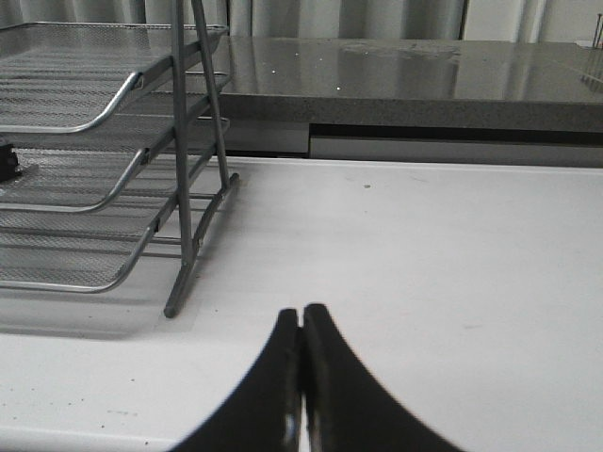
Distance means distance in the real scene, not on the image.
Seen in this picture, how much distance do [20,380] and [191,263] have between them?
0.155 metres

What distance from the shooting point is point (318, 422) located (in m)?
0.071

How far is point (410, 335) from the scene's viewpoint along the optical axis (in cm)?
36.3

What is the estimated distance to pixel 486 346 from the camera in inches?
13.95

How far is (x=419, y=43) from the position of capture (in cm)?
107.5

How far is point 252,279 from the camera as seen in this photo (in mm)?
426

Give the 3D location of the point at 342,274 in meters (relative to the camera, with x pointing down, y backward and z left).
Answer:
(0.055, -0.433, -0.041)

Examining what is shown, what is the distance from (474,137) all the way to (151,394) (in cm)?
53.9

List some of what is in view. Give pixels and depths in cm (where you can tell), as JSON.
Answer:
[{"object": "grey counter ledge", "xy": [424, 86]}, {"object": "rack", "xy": [114, 104], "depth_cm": 30.9}]

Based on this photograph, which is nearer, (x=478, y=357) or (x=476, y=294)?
(x=478, y=357)

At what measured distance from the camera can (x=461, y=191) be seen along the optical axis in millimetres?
590

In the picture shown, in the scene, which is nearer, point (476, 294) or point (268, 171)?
point (476, 294)

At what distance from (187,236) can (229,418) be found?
0.355m

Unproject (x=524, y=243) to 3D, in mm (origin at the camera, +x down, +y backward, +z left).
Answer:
(29, -483, -233)

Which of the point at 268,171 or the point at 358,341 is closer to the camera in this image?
the point at 358,341

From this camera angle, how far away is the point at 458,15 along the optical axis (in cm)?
112.0

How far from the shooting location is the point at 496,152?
0.653m

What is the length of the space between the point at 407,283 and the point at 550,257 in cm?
15.6
